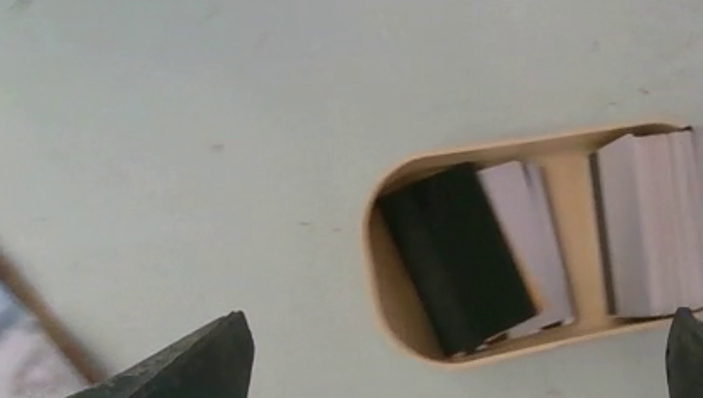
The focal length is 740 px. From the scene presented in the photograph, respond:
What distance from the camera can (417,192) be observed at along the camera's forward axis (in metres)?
0.364

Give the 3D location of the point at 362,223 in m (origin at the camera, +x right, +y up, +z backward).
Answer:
(0.007, -0.012, -0.361)

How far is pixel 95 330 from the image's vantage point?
0.366 metres

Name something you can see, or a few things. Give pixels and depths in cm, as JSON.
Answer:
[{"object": "black card", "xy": [456, 258], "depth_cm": 36.2}]

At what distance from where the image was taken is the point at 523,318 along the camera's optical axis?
1.179 feet

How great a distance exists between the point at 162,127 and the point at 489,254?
0.568 feet

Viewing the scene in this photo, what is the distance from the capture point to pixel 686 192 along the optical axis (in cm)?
33.2

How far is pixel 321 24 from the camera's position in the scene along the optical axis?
0.397 meters

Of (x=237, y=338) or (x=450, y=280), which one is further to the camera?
(x=450, y=280)

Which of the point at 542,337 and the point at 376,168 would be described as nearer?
the point at 542,337

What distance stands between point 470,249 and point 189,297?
0.139 m

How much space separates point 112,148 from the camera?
38.1cm

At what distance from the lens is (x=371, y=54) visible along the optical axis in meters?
0.396

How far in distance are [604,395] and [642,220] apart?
10.3cm

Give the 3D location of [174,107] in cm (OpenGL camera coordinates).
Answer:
(-8.5, 4.4, -38.6)

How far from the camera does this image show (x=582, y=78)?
40.1 cm

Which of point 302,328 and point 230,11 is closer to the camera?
point 302,328

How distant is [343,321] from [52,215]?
146 mm
